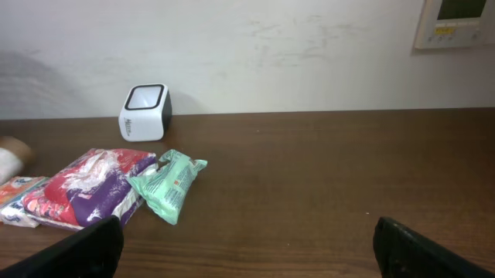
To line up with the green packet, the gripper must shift left.
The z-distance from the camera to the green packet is 33.0 cm.
